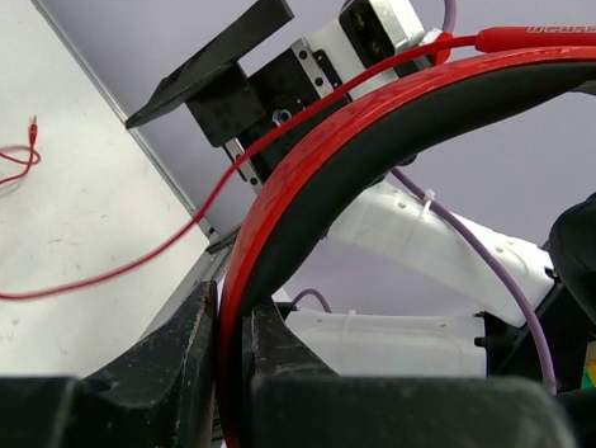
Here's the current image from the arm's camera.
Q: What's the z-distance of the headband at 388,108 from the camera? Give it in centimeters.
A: Around 11.0 centimeters.
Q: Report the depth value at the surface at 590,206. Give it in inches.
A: Around 5.9 inches.
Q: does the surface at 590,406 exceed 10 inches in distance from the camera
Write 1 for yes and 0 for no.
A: 0
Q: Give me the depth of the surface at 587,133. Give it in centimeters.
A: 65.4 centimeters.
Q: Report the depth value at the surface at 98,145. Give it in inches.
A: Approximately 24.5 inches.
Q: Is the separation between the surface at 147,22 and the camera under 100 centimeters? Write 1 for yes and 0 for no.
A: 1
